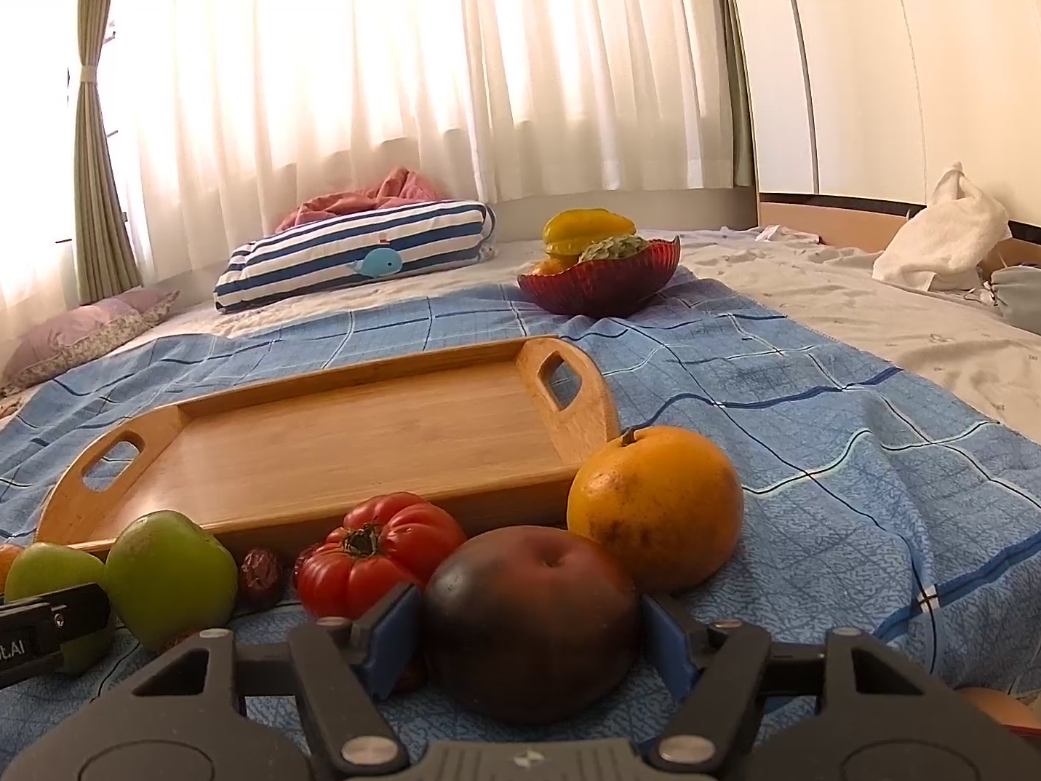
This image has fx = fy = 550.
Query: With the wooden tray located at (x=268, y=464) as the goal, is the required motion of the orange located at (x=660, y=494) to the left or to the right in the image?
Result: left
Query: To put the wooden tray located at (x=268, y=464) where the dark red apple is, should it go right or left in the photo?
Result: right
Query: Is the wooden tray located at (x=268, y=464) farther from or closer to the camera than the orange located at (x=660, y=494)? State which.
Result: farther
Query: With an aperture of 9 cm, is the gripper wide enough for the dark red apple?
Result: yep
Query: Tell me whether the orange located at (x=660, y=494) needs to go down or up in the image to reach the dark red apple.
Result: down
Query: How does the dark red apple compare with the wooden tray located at (x=268, y=464) in distance from the camera? Answer closer or farther.
Result: closer
